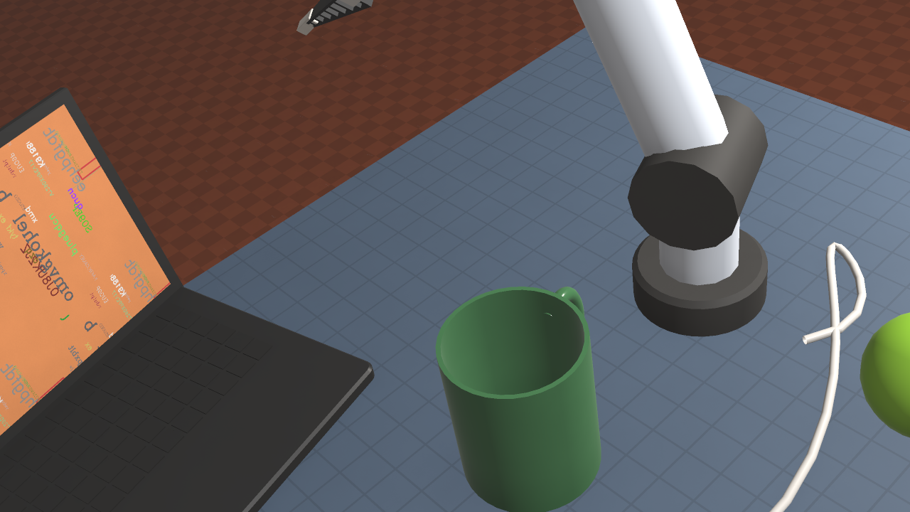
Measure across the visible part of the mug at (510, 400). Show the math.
Physical span ≈ 8.7 cm
Opposite edges: (449, 407), (595, 392)
Span in pixels = √((595 - 449)² + (407 - 392)²) = 147 px
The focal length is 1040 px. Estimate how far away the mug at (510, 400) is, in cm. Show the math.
Depth = focal length · physical span / span in pixels = 1040 · 8.7 / 147 = 61.6 cm
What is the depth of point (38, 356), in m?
0.758
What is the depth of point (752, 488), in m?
0.639
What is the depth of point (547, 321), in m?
0.655
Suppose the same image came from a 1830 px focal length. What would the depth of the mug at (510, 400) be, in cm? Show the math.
Depth = focal length · physical span / span in pixels = 1830 · 8.7 / 147 = 108.3 cm
